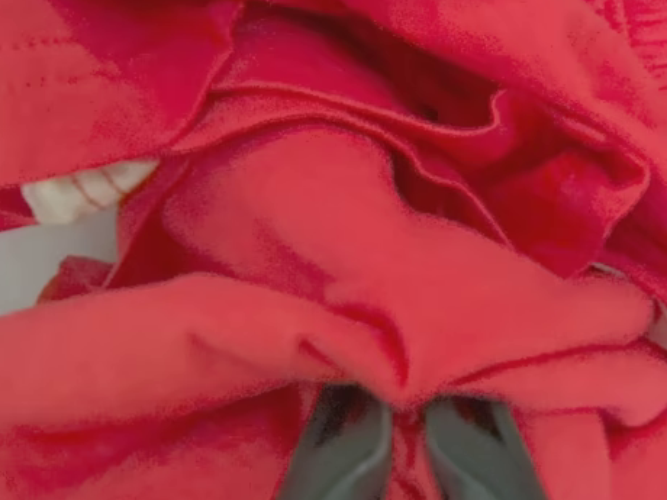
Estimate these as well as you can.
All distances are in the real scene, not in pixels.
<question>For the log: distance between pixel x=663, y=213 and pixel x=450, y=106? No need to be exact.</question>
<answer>4 cm.</answer>
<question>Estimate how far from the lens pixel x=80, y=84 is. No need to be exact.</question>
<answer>12 cm.</answer>
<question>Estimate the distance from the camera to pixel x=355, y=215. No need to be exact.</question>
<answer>11 cm.</answer>
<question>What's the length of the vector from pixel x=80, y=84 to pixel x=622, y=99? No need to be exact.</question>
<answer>9 cm.</answer>
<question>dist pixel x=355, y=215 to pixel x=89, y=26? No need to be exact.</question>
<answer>6 cm.</answer>
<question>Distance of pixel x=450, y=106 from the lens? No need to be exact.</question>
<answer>13 cm.</answer>
